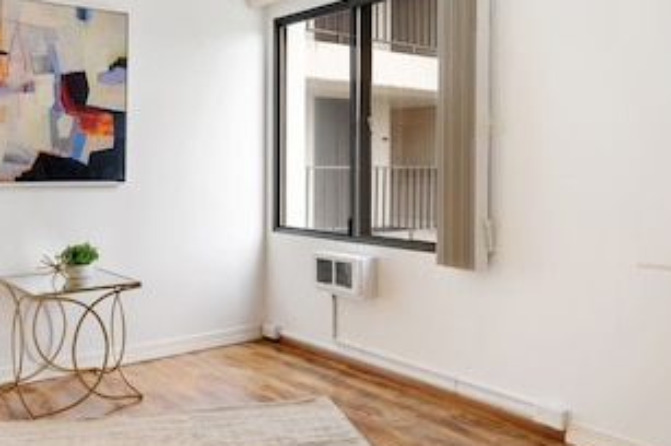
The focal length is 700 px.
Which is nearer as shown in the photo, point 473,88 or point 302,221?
point 473,88

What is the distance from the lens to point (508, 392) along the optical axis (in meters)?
3.43

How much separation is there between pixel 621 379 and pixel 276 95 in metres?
2.65

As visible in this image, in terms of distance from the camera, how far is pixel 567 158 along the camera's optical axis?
3.16 metres

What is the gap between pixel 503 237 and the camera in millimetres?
3410

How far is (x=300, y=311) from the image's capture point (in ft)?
14.8

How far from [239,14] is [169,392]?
95.3 inches

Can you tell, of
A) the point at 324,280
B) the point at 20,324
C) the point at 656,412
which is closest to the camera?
the point at 656,412

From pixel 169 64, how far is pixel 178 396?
1943 mm

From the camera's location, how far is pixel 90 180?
3774 mm

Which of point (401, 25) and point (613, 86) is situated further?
point (401, 25)

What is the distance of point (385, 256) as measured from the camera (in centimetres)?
400

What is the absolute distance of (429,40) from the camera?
386 centimetres

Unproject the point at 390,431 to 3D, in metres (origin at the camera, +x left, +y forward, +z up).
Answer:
(-0.22, 3.21, -0.91)

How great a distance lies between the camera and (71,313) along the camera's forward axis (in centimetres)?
379

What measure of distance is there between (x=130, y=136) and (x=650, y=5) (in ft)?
8.83

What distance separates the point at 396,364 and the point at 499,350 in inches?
26.1

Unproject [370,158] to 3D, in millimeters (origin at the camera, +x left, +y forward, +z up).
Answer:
(-194, 4193, 390)

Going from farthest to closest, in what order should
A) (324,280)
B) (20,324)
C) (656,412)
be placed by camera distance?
(324,280), (20,324), (656,412)

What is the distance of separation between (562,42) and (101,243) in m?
2.61

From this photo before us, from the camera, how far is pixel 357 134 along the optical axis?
13.8ft

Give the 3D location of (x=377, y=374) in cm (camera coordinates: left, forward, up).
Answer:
(-21, 402, -83)

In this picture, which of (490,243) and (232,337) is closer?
(490,243)
